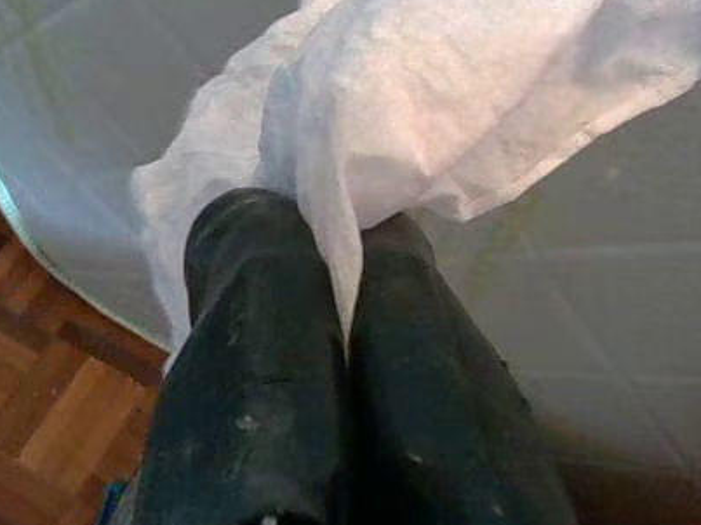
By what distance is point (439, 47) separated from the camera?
75mm

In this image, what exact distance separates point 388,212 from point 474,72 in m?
0.018

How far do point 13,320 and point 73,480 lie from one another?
197mm

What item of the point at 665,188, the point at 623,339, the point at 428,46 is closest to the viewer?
the point at 428,46

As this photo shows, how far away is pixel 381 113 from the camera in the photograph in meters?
0.073

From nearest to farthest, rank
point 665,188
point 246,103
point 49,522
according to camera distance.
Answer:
point 246,103 < point 665,188 < point 49,522

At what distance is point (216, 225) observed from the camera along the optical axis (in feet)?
0.248

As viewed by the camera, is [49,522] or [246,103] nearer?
[246,103]

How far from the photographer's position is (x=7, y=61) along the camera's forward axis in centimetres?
41.1

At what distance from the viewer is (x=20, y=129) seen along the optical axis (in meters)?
0.484

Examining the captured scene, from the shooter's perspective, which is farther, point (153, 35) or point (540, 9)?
point (153, 35)

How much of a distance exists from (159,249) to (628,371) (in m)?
0.333

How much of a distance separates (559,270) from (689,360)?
7.9 cm

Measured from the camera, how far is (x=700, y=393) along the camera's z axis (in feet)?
1.222

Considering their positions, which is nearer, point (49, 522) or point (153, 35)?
point (153, 35)

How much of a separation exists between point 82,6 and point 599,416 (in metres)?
0.376

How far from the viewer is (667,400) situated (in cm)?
39.5

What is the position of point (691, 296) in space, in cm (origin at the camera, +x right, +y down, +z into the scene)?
(14.4, 1.4, 31.0)

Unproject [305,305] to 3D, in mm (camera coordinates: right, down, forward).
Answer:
(-4, 4, 61)

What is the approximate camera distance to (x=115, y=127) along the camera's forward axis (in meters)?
0.417

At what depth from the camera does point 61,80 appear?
1.310 feet

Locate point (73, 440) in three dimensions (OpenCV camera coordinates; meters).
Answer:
(-0.288, 0.186, 0.729)

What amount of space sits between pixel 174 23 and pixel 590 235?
0.676 feet
